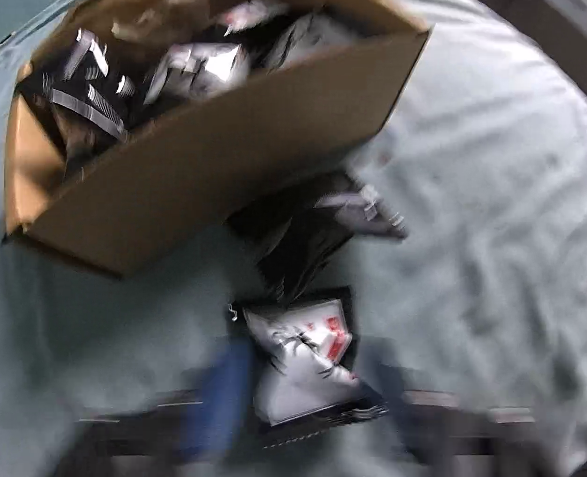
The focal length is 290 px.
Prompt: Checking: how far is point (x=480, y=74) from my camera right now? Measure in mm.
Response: 203

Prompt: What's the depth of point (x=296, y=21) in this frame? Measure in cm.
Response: 13.1

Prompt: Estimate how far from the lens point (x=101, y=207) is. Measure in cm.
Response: 9.0

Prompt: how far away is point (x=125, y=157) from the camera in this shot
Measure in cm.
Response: 8.0

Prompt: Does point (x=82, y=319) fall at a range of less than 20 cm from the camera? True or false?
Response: True

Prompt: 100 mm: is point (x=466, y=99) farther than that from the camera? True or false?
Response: True

